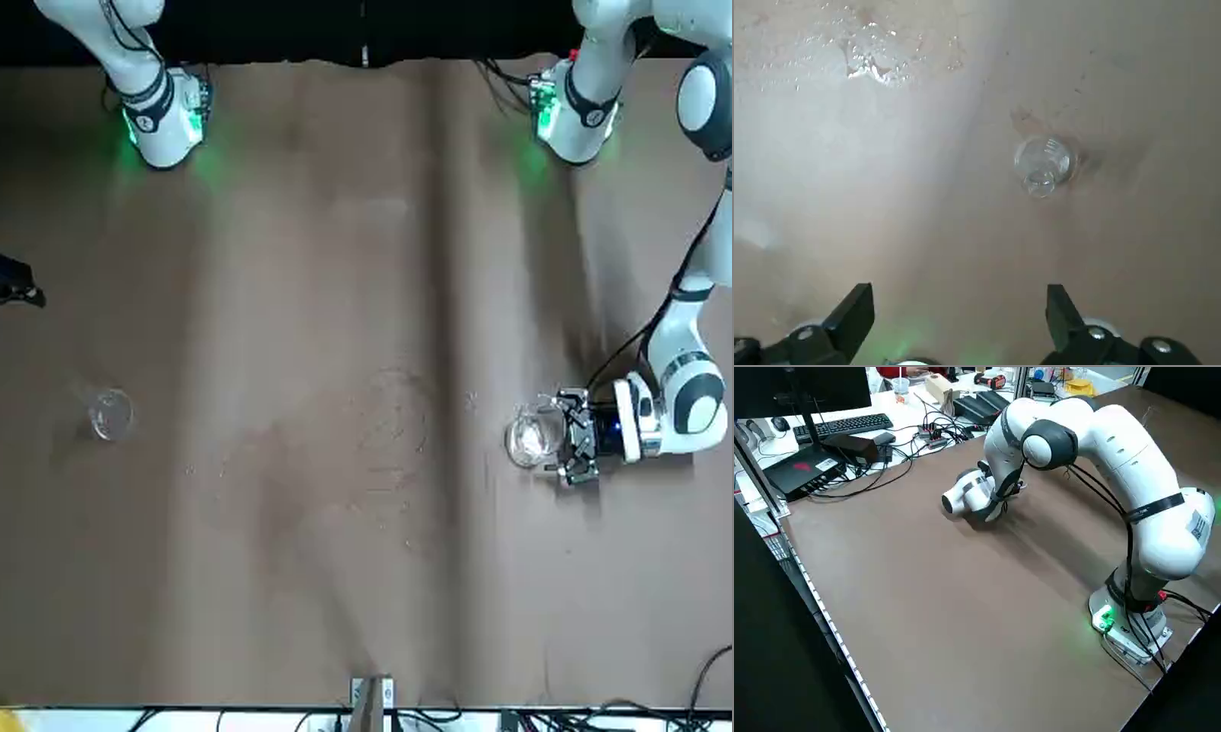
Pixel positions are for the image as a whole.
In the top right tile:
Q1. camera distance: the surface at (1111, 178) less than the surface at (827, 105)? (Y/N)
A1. Y

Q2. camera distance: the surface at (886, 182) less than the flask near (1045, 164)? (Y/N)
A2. N

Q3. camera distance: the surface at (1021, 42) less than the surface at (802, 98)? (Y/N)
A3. Y

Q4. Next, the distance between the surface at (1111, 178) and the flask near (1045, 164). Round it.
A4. 0.11 meters

